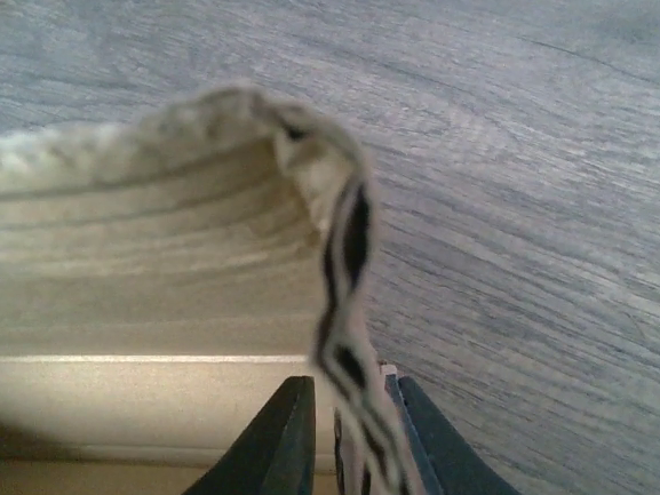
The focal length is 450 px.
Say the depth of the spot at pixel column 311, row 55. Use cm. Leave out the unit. 25.3
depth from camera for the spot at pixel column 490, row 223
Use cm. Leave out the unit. 19.6
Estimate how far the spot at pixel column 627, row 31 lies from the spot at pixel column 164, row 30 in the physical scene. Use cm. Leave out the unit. 26.7
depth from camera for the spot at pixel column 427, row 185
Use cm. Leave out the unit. 20.9
